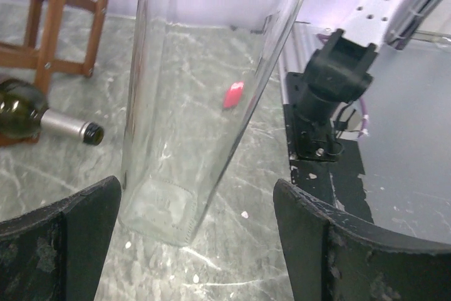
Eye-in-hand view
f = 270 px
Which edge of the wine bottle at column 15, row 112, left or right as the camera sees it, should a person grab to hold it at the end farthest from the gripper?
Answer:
left
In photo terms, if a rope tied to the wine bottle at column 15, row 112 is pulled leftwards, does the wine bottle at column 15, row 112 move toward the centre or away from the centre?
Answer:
away from the centre
